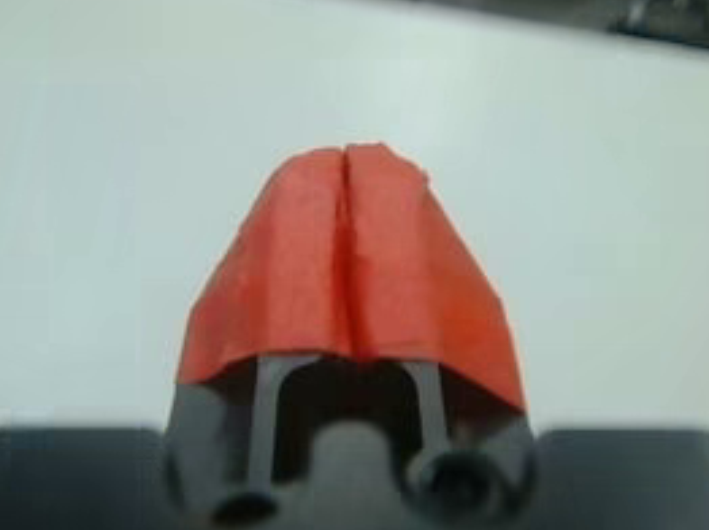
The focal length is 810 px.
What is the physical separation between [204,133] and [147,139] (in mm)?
31

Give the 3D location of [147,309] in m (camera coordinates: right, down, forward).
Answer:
(-0.079, 0.017, 0.308)

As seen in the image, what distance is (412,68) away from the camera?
556 mm

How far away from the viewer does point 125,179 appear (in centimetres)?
39.7

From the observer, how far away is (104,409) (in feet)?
0.859

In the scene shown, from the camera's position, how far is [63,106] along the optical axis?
1.546 feet

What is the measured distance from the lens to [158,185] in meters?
0.393

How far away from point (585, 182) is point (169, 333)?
0.765ft

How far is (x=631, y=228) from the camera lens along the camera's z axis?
379mm

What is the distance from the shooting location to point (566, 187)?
410 mm

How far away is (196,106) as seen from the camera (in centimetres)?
48.0

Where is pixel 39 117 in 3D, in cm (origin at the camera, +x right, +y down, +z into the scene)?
(-18.1, -8.5, 45.7)

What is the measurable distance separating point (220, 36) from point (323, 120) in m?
0.171

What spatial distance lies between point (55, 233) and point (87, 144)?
96mm

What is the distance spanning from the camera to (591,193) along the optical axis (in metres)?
0.408

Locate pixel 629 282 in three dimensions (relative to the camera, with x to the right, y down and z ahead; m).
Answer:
(0.115, 0.007, 0.342)
